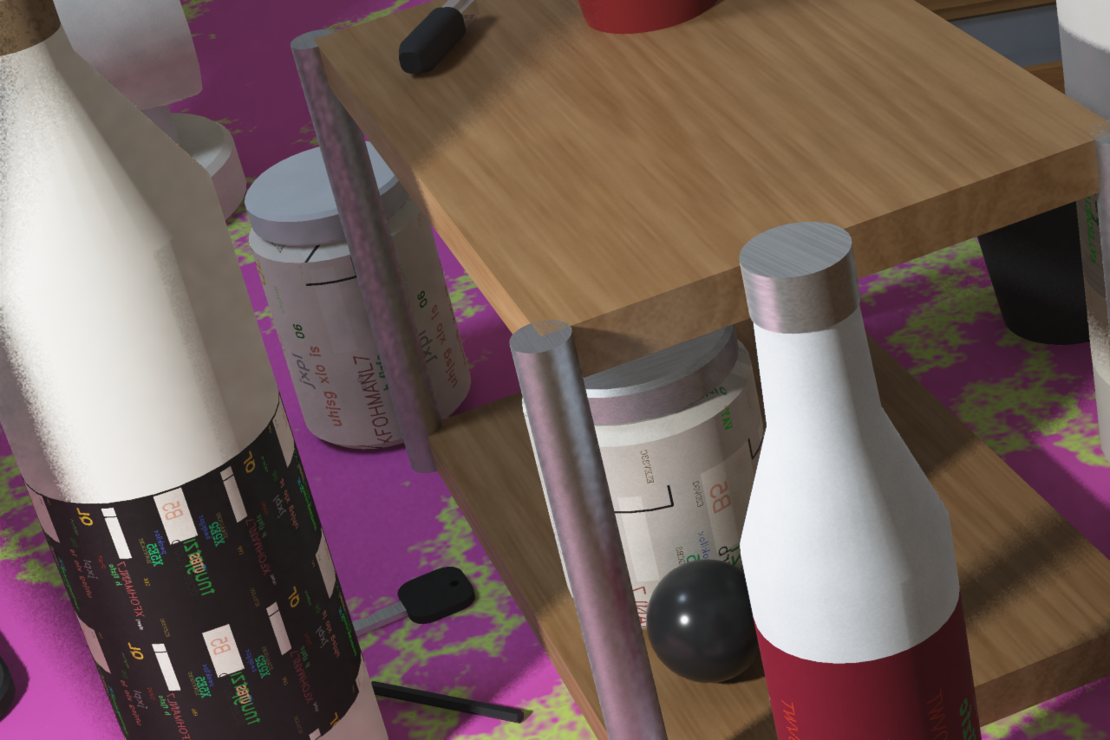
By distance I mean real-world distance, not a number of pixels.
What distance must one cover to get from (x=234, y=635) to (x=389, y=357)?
0.234 m

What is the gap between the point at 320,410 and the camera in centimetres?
99.6

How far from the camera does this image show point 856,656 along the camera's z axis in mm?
627

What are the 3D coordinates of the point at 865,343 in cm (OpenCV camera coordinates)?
(8.3, -0.7, 60.5)

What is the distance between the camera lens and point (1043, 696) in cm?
77.0

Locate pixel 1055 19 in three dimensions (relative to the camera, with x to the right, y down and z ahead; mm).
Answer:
(544, -381, 2449)

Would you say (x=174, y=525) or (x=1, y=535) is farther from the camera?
(x=1, y=535)

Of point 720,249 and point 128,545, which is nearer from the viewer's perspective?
point 720,249

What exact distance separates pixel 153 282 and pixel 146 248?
0.036 feet

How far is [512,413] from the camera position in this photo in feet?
3.184

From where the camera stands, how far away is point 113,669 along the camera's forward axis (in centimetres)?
75.3

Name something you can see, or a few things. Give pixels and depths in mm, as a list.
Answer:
- plug [436, 35]: 830 mm
- jar [335, 302]: 959 mm

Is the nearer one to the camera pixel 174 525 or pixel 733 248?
pixel 733 248

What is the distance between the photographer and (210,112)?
1.385 meters

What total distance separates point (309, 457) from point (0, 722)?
192mm

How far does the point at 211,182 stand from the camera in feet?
2.317

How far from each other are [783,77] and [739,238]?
112 mm

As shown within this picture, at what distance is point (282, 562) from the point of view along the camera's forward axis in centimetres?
74.0
